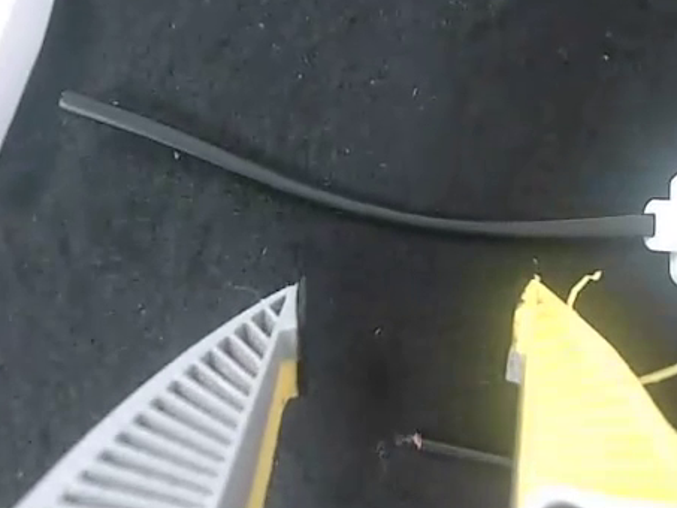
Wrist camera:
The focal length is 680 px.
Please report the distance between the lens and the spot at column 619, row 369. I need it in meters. approx. 0.103 m
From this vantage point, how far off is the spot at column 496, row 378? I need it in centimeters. approx. 15.6 cm
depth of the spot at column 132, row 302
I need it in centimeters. approx. 15.2 cm
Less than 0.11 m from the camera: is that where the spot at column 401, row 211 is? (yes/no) no
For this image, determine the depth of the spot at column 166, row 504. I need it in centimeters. approx. 8.3 cm
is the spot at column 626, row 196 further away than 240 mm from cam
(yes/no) no
